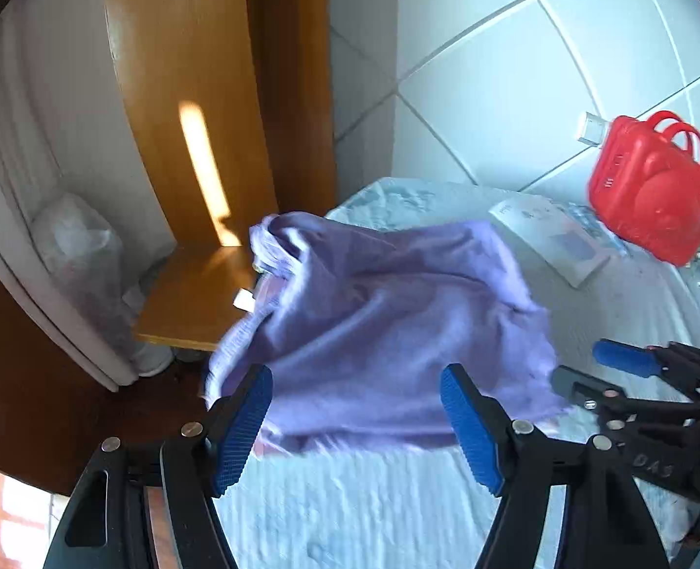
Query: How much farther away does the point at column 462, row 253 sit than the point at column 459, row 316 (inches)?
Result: Approximately 1.6 in.
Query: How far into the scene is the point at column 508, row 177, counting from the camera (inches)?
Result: Approximately 26.7 in.
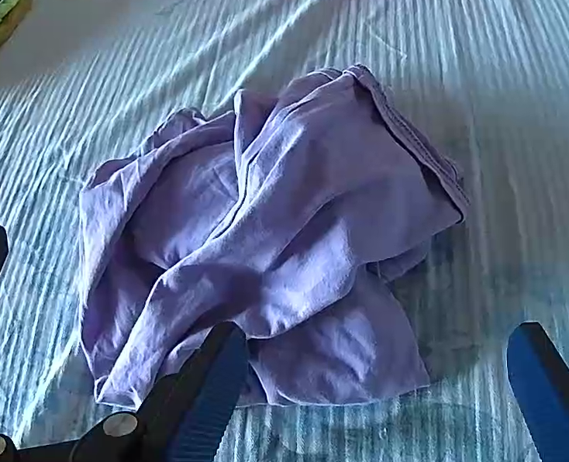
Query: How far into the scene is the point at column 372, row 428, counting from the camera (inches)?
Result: Approximately 9.4 in.
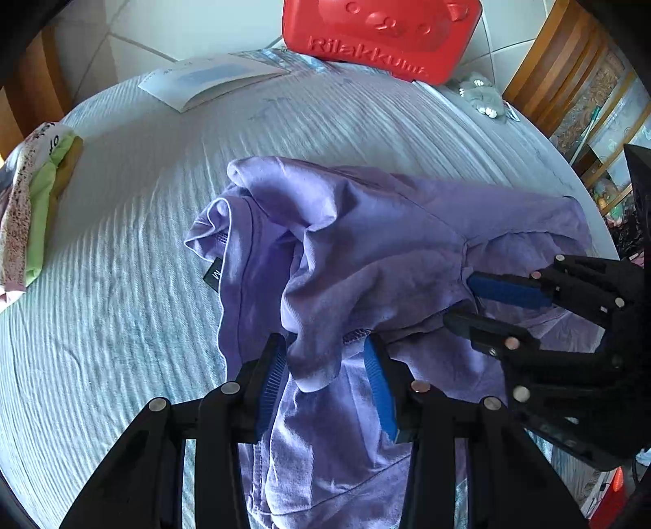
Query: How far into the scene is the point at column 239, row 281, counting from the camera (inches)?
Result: Approximately 4.7 in.
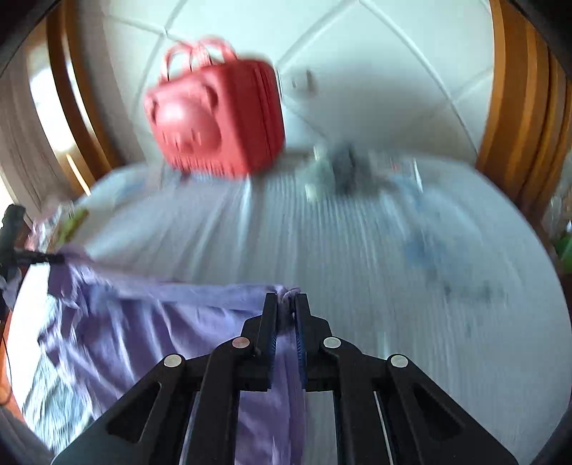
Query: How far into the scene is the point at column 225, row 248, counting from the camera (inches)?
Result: Approximately 12.4 in.
